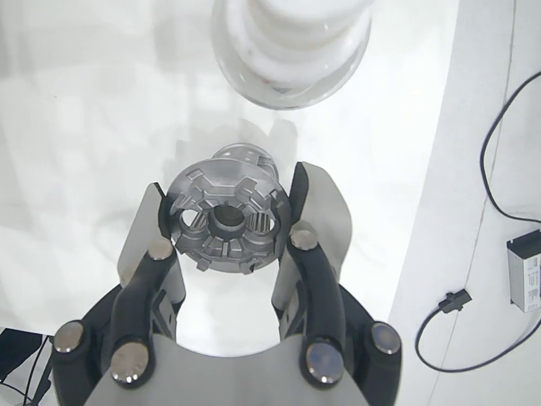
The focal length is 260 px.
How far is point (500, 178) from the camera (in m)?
0.666
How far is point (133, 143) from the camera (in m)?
0.185
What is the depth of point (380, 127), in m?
0.159
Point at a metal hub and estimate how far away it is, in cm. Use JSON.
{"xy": [238, 228], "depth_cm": 11.4}
